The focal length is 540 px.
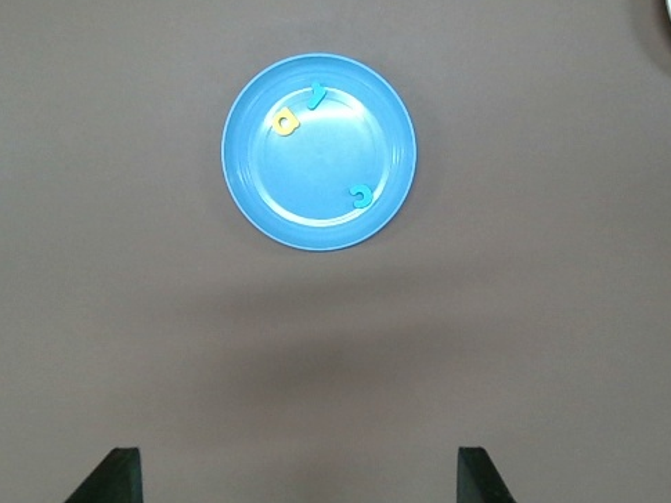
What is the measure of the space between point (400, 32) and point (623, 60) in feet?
0.76

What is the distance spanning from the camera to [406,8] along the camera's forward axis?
1.778 feet

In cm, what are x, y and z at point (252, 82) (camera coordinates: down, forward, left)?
(-16.8, 53.2, 8.2)

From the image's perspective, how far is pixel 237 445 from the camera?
623 millimetres

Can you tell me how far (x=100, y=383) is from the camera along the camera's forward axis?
1.996 ft

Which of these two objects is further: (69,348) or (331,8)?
(69,348)

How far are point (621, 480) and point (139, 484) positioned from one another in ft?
2.16

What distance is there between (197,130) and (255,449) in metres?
0.37

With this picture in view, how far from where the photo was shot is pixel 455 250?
585 millimetres

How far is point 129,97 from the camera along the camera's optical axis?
0.56 meters

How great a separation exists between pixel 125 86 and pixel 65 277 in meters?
0.22

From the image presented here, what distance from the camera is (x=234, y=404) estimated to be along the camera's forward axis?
2.013 ft

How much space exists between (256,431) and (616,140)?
1.679 feet

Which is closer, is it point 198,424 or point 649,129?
point 649,129

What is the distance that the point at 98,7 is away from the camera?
539mm

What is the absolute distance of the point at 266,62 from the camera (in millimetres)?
550

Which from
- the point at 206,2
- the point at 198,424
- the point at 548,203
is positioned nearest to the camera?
the point at 206,2

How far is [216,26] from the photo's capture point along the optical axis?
54.4 centimetres

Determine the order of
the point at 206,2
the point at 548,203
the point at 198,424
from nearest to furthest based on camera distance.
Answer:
the point at 206,2 < the point at 548,203 < the point at 198,424

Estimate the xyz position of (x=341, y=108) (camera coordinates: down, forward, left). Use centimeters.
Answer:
(-14.8, 55.4, -0.6)

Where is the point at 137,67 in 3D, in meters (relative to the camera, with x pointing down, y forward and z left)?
(-0.190, 0.550, 0.203)

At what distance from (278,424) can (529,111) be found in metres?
0.44

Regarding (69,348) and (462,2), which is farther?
(69,348)
